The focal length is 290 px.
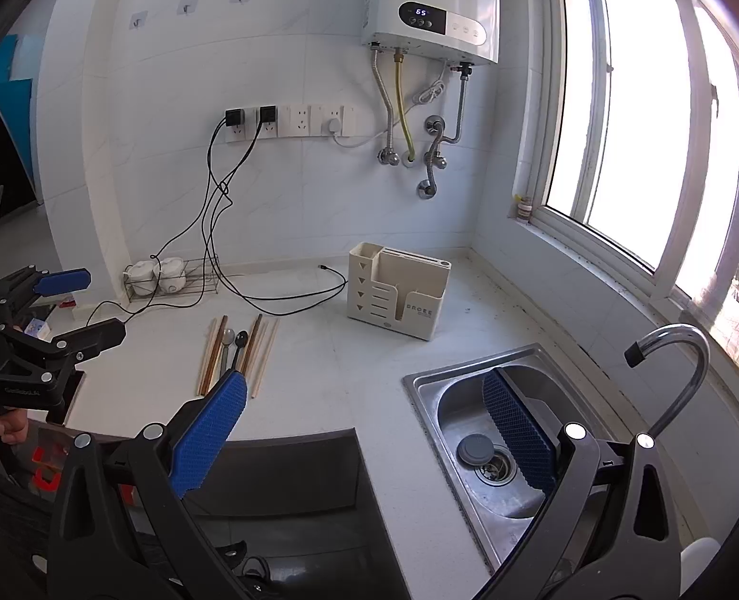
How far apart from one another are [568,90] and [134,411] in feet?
4.356

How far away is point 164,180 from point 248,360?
1.834ft

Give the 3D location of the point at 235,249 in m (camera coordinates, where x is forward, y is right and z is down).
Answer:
(0.805, -0.400, -0.149)

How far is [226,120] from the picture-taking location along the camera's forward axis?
0.531m

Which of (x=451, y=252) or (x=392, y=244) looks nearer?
(x=392, y=244)

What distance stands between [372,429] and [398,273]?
335mm

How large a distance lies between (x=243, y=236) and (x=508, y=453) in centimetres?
91.8

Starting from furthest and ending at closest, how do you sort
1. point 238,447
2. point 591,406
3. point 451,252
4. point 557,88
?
point 451,252 > point 557,88 > point 591,406 > point 238,447

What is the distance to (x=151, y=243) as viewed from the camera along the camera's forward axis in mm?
702

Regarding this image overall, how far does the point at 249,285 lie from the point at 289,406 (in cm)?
43.9

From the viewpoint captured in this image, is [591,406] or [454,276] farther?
[454,276]

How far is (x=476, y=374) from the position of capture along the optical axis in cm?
58.6

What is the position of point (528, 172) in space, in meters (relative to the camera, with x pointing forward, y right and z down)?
(0.749, 0.494, -0.388)

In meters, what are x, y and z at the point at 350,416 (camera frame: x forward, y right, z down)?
(0.479, -0.032, 0.201)

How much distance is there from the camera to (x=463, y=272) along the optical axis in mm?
949

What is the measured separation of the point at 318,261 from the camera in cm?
90.3

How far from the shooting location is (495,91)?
0.705 m

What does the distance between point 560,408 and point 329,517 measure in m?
0.902

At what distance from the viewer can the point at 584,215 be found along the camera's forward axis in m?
0.635

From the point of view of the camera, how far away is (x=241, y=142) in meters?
0.636

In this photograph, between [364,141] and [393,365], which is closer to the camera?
[393,365]

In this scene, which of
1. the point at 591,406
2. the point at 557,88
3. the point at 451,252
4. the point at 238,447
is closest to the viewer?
the point at 238,447

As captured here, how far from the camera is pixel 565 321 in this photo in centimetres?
64.9
